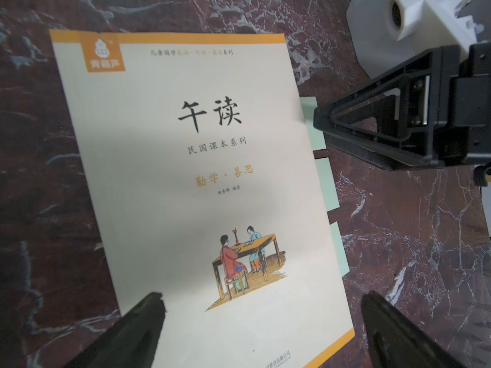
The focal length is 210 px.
From the viewpoint of this photo, the book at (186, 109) is 0.156 m away.
Using the gripper's own axes, the move from the fingertips to the pale green paper sticky note at (309, 101) is 0.050 m right, 0.061 m up and 0.172 m forward.
For the TCP to aim directly at the book, the required in-plane correction is 0.057 m left and 0.064 m up.
